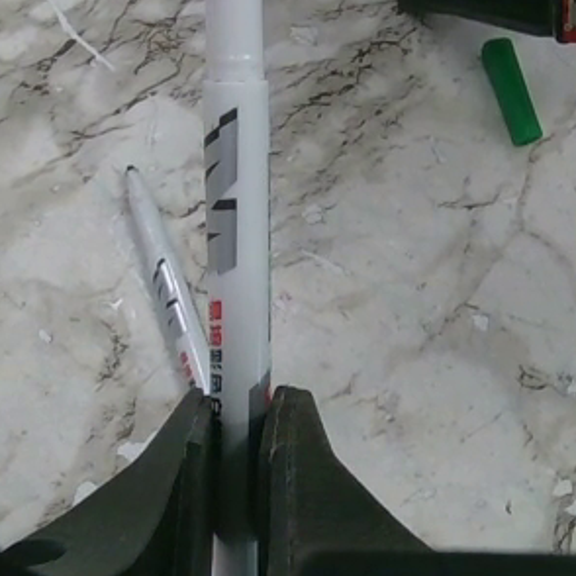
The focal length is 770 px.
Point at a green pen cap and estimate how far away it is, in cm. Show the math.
Location: (500, 61)
Endpoints: (493, 40), (527, 144)
Apparent size = √((527 - 493)² + (144 - 40)²) = 109 px
Real size ≈ 4.3 cm
Depth = focal length · real size / apparent size = 770 · 4.3 / 109 = 30.4 cm
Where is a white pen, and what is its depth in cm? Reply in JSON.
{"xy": [161, 267], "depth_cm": 23.8}
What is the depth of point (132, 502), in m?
0.090
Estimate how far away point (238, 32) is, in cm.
10.6
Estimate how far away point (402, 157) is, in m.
0.284
